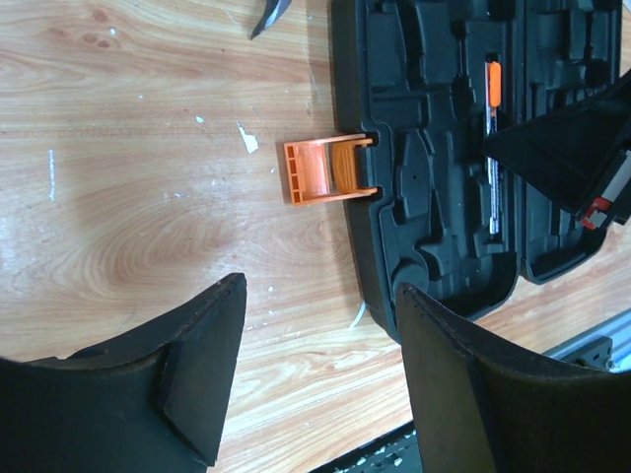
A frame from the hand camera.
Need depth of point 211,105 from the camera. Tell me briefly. Point 211,105 sits 197 millimeters from the camera.
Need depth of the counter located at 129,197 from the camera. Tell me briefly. The counter located at 129,197 sits 183 millimeters from the camera.
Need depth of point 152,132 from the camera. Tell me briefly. Point 152,132 sits 184 millimeters from the camera.
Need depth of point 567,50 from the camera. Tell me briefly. Point 567,50 sits 315 millimeters from the camera.
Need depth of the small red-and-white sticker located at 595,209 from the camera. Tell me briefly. The small red-and-white sticker located at 595,209 sits 212 millimeters from the camera.
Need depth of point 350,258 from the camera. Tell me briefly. Point 350,258 sits 259 millimeters from the camera.
